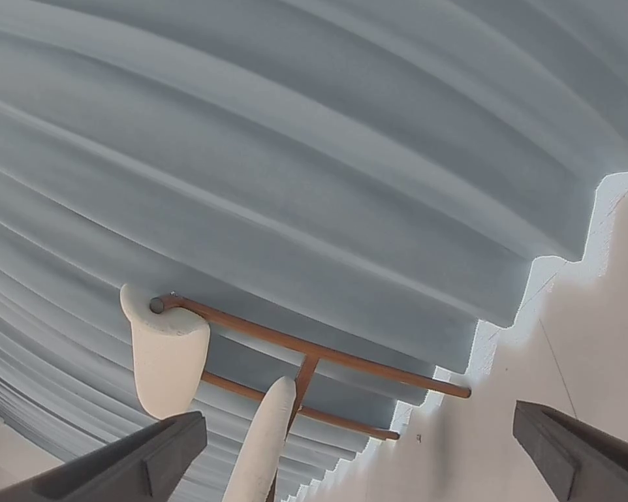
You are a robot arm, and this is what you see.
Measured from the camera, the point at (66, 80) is 21.5 inches away.
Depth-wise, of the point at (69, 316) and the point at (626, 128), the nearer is the point at (626, 128).
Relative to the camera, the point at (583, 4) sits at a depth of 12.9 inches.
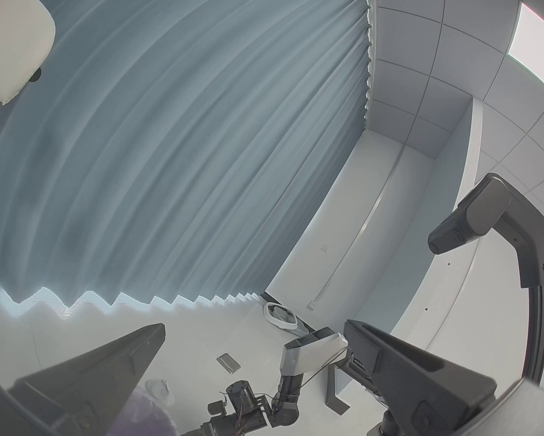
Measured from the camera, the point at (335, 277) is 87.5 inches away.
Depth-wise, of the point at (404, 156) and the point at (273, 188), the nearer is the point at (273, 188).
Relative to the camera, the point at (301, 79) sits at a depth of 38.5 inches.
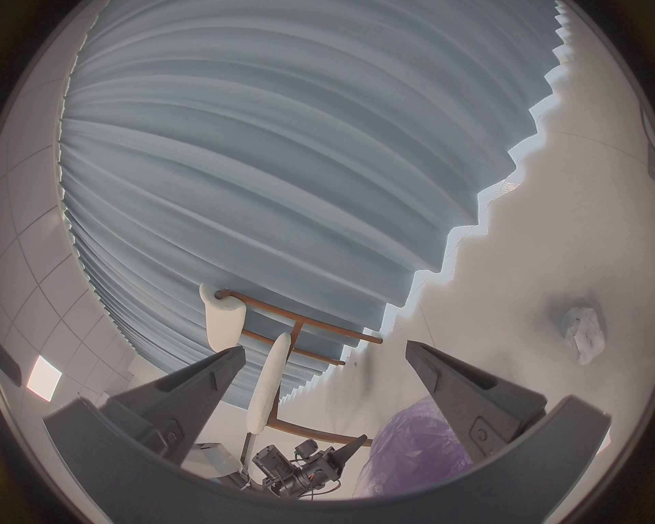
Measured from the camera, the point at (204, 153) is 15.4 inches away.
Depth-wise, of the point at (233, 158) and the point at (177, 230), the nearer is the point at (233, 158).
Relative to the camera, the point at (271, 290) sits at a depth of 26.7 inches.
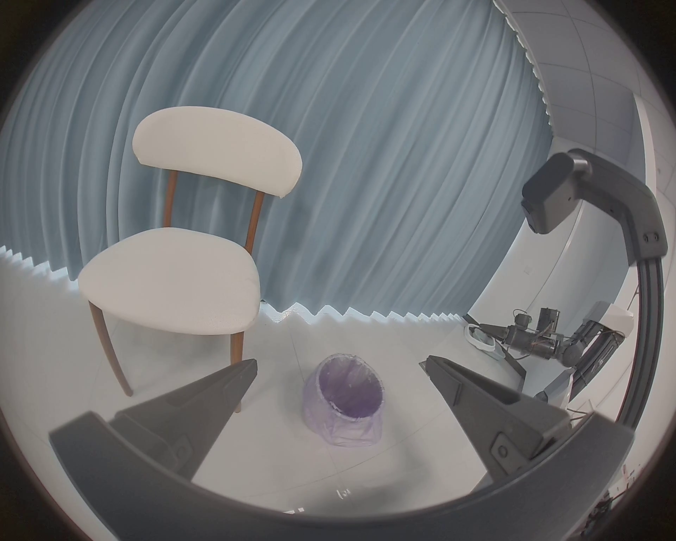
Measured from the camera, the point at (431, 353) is 47.4 inches away.
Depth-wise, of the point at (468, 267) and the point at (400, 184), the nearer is the point at (400, 184).
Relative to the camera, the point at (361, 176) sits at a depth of 29.9 inches.
